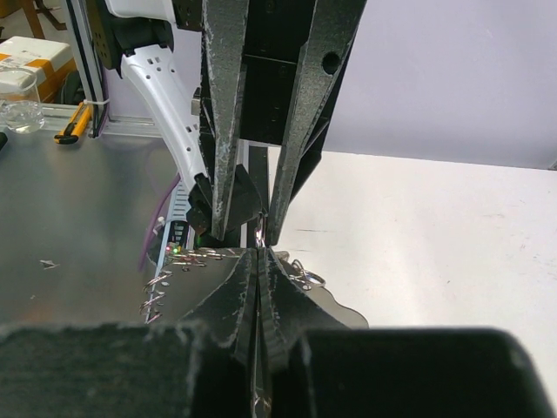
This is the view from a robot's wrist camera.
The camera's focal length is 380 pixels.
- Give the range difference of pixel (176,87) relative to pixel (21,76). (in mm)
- approximately -552 mm
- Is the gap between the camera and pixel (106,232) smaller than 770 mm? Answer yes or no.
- yes
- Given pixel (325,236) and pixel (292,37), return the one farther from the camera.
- pixel (325,236)
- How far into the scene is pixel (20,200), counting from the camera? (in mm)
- approximately 577 mm
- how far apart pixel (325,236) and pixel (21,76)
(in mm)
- approximately 1000 mm
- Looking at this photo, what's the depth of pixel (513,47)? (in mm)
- approximately 677 mm
